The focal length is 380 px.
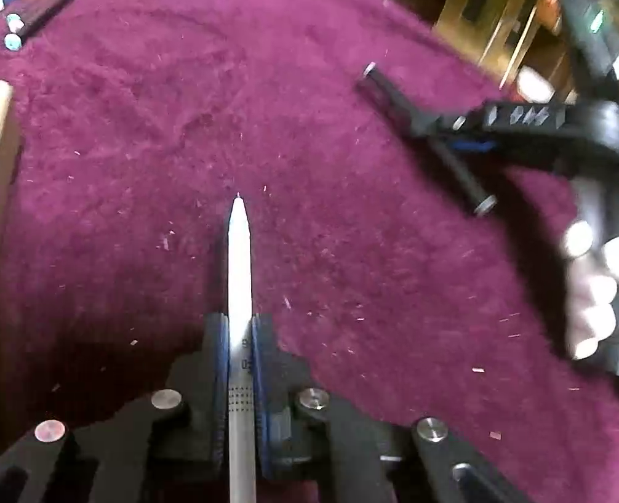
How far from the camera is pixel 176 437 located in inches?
2.72

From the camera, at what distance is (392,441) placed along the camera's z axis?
7.5cm

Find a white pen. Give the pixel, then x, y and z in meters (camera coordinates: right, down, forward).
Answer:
(241,279), at (-0.024, 0.010, 0.135)

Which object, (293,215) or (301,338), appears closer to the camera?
(301,338)

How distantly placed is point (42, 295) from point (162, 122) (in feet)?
0.418

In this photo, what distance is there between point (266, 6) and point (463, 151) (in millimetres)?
273

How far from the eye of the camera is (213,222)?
177 millimetres

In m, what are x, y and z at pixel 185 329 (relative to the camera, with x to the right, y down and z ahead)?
(-0.049, 0.032, 0.144)

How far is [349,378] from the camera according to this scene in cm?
15.3

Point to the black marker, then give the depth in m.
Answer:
(464, 173), 0.233 m

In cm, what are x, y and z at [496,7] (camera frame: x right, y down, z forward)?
(108.8, -125.6, 155.0)

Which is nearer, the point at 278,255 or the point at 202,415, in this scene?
the point at 202,415

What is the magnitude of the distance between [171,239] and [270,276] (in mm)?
48

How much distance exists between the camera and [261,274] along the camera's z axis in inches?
6.64

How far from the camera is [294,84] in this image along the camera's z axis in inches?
10.66

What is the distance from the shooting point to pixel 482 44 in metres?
1.705

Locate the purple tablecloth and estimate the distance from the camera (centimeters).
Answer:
[212,105], 22.9 centimeters

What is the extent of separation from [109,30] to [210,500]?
35.1 cm

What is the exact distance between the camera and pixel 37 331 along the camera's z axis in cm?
12.0
